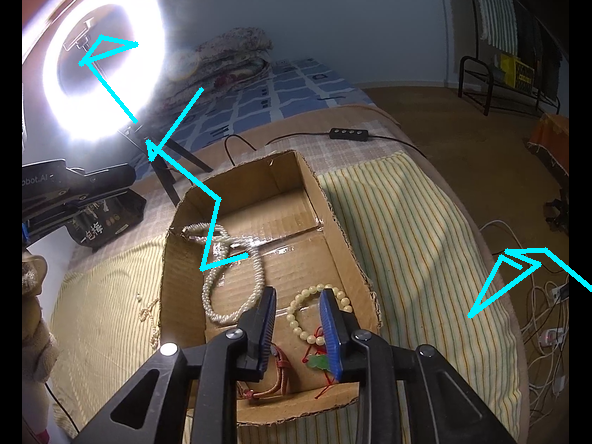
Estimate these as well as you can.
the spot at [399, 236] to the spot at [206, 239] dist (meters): 0.232
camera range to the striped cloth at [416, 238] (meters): 0.210
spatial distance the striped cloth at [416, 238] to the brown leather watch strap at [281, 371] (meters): 0.188
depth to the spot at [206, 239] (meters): 0.265
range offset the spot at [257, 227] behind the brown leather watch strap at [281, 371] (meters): 0.128
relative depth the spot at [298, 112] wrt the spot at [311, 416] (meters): 0.384
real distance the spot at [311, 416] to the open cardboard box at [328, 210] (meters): 0.189
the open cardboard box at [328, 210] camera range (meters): 0.193
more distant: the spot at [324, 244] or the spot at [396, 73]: spot at [396, 73]
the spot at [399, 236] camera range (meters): 0.217
